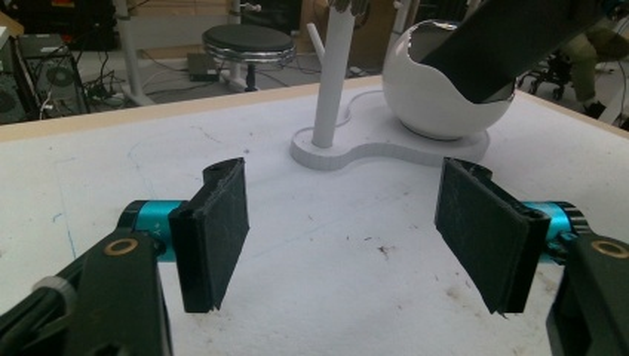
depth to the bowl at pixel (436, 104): 29.9 cm
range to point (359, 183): 28.4 cm
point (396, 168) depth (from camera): 31.3 cm
